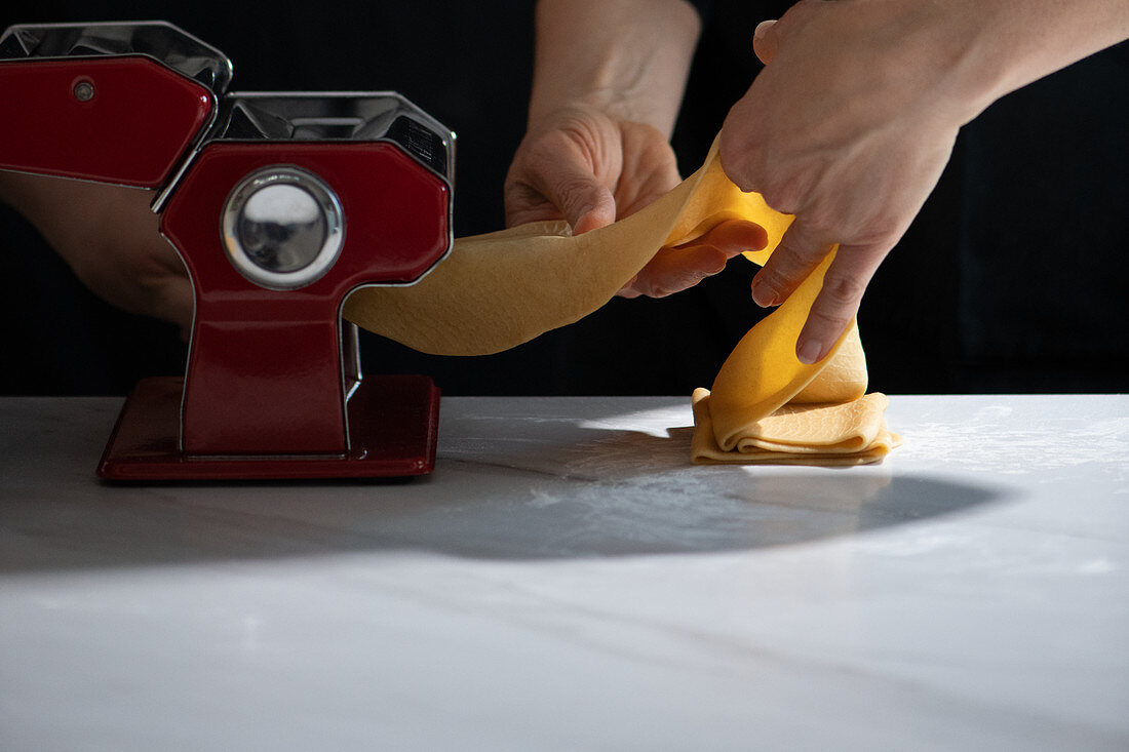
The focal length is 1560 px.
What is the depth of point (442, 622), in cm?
75.7
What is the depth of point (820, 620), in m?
0.756
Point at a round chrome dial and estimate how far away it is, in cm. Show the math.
Position in the image: (282, 227)
Edge pixels: (268, 167), (297, 287)
Apparent size = sqrt((297 - 268)**2 + (287 - 167)**2) = 123 px
Real size ~ 7.0 cm
Distance = focal length * real size / apparent size = 1560 * 7.0 / 123 = 88.8 cm
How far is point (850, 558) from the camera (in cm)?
82.2
